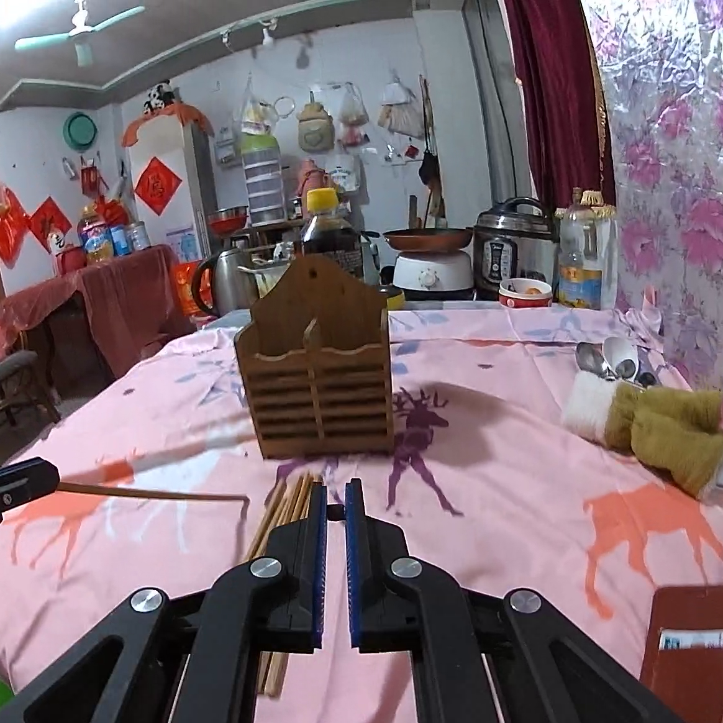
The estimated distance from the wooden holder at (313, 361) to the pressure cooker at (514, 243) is 77.7 cm.
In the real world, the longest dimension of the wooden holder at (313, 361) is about 20.2 cm.
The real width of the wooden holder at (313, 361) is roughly 14.2 cm.
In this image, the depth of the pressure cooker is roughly 84.7 cm.
